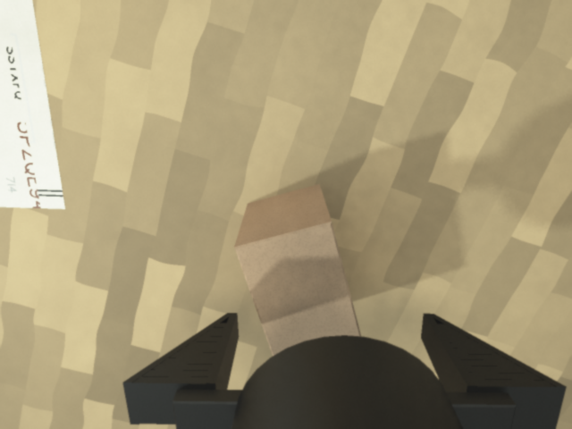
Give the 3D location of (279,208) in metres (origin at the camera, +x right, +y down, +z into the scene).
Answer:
(-0.003, -0.003, 0.196)

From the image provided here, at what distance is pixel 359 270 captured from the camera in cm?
23.7

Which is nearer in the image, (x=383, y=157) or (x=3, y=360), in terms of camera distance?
(x=383, y=157)

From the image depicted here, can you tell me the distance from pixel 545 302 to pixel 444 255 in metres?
0.075

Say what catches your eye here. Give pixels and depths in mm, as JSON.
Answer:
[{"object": "box", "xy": [295, 269], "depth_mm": 167}]

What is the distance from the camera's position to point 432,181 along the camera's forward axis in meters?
0.219

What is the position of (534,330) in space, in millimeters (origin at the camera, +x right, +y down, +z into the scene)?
(159, 74, 251)

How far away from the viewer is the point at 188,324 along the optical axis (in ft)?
0.818

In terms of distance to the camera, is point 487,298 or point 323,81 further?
point 487,298

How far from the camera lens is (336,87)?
202mm

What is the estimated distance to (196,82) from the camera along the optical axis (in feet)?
0.662

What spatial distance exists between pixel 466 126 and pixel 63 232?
0.235m

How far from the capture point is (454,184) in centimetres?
22.0

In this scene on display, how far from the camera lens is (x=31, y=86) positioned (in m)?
0.202

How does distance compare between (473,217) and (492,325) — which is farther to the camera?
(492,325)

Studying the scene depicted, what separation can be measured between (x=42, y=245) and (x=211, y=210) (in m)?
0.103

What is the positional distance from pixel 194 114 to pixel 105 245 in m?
0.095

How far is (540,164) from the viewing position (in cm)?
21.6
